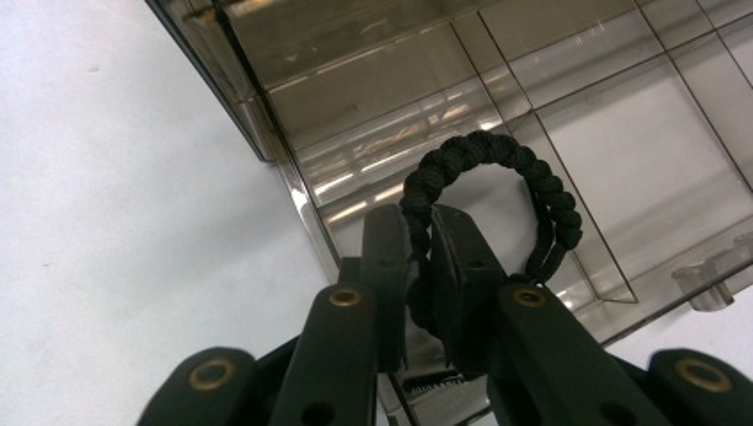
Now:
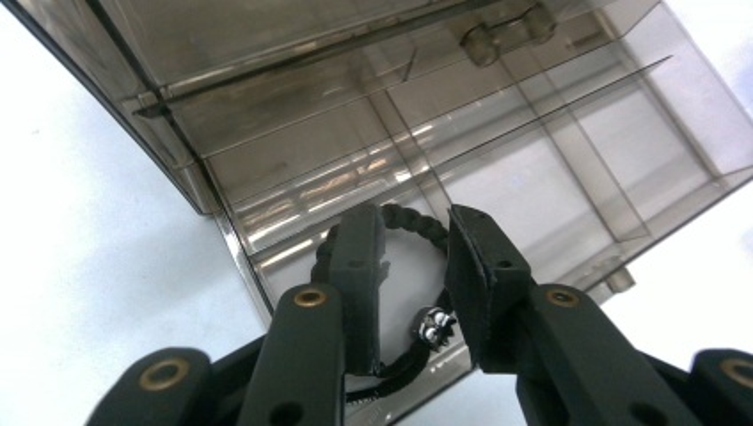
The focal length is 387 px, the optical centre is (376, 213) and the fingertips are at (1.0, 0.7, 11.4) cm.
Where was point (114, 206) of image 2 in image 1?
[173, 151]
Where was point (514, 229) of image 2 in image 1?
[627, 189]
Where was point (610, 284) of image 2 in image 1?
out of view
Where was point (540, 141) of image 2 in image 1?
[666, 81]
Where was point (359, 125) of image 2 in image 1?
[436, 61]
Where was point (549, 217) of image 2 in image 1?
[673, 176]
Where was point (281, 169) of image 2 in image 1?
[350, 112]
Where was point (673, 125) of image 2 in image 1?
out of view
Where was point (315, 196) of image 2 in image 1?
[379, 149]
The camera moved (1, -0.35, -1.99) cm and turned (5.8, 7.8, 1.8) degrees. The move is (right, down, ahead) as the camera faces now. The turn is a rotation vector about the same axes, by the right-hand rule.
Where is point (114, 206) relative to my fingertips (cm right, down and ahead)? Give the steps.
In image 1: (173, 151)
Lens distortion: small, but there's too little parallax to triangulate reliably
Depth by eye ≈ 14.2 cm
Right of the camera = (x - centre x) × depth / focal length = (114 - 376) × 14.2 / 387 = -9.6 cm
Down from the camera = (y - centre y) × depth / focal length = (206 - 213) × 14.2 / 387 = -0.3 cm
From the fingertips = (right, down, depth) - fingertips = (-9.6, -0.3, 14.2) - (1.0, 0.7, 11.4) = (-10.6, -1.0, 2.8) cm
Between the fingers? no
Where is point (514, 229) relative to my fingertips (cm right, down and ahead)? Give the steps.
In image 1: (627, 189)
Lens distortion: small
With the camera's turn undone = (627, 189) rotated by (-5.8, -7.8, -1.8) degrees = (557, 222)
Shift in x = 557 - 514 = 43 px
Pixels from centre = 557 - 376 = 181 px
Depth = (focal length × move right - pixels from centre × move ahead) / shift = (387 × 1 - 181 × (-1.99)) / 43 = (387 - (-360.19)) / 43 = 747.19 / 43 = 17.4 cm
Right of the camera = (x - centre x) × depth / focal length = (514 - 376) × 17.4 / 387 = 6.2 cm
Down from the camera = (y - centre y) × depth / focal length = (229 - 213) × 17.4 / 387 = 0.7 cm
From the fingertips = (right, down, depth) - fingertips = (6.2, 0.7, 17.4) - (1.0, 0.7, 11.4) = (5.2, 0.0, 6.0) cm
Between the fingers? no
